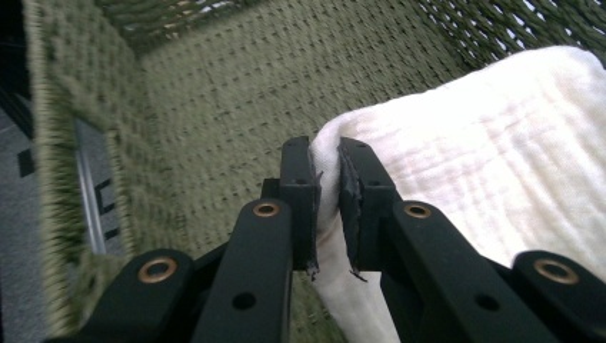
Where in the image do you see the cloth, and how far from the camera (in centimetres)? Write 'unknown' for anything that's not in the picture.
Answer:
(458, 165), 12 centimeters
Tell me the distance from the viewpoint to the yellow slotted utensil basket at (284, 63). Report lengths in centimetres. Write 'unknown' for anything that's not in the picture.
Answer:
unknown
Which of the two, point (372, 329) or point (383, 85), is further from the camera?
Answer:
Point (383, 85).
